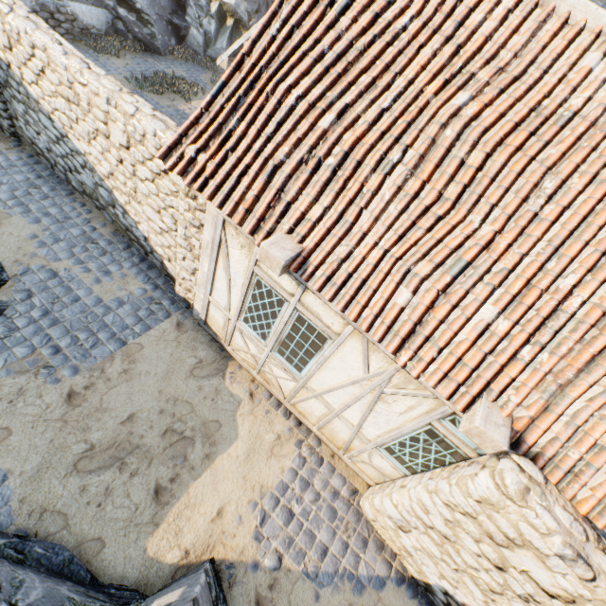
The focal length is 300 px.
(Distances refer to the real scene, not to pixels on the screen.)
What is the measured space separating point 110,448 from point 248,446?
2.05 m

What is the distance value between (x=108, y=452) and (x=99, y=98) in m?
5.48

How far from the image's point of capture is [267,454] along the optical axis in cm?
516

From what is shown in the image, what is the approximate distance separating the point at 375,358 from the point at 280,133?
3.10 m

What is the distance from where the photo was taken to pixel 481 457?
3.48 m

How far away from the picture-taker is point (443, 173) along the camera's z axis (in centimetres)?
348

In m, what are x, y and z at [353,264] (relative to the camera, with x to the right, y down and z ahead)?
(0.59, -0.45, 3.56)

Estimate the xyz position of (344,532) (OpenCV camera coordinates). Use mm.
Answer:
(661, 3682, 4859)

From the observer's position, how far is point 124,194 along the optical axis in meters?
5.89

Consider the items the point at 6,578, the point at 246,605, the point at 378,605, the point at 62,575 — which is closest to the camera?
the point at 6,578

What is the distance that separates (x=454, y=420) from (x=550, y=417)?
923 millimetres

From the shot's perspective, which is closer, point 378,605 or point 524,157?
point 524,157

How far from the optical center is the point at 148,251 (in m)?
6.49

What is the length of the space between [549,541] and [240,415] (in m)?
4.28

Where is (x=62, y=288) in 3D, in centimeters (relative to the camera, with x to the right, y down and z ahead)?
(-448, -27, 563)

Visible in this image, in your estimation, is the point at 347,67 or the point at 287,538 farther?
the point at 287,538

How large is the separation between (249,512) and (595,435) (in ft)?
14.6

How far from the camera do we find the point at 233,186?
3877 mm

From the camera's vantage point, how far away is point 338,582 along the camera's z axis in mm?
4457

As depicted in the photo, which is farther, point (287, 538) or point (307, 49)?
point (287, 538)

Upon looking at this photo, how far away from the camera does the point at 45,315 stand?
17.2ft

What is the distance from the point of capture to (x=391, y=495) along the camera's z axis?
4492 millimetres

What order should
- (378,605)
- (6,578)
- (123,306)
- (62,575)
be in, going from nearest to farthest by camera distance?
1. (6,578)
2. (62,575)
3. (378,605)
4. (123,306)
